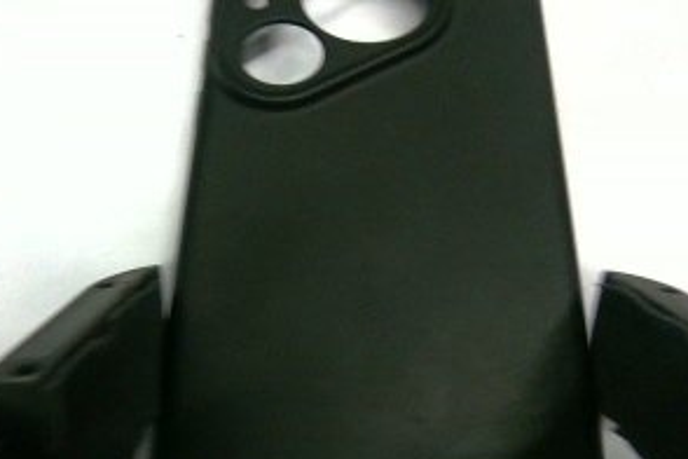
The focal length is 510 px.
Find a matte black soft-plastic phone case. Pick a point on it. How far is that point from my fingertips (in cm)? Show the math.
Where the fingertips would meet: at (373, 315), depth ~ 11.4 cm
Matte black soft-plastic phone case: at (380, 427), depth ~ 8.6 cm
Ahead = object depth - fingertip depth = 8.6 - 11.4 = -2.8 cm
Right of the fingertips ~ -0.1 cm
Down from the fingertips ~ 1.7 cm
Total distance = sqrt(ahead**2 + right**2 + down**2) = sqrt((-2.8)**2 + (-0.1)**2 + 1.7**2) = 3.3 cm
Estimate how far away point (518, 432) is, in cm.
8.6
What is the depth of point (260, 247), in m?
0.095
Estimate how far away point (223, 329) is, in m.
0.092
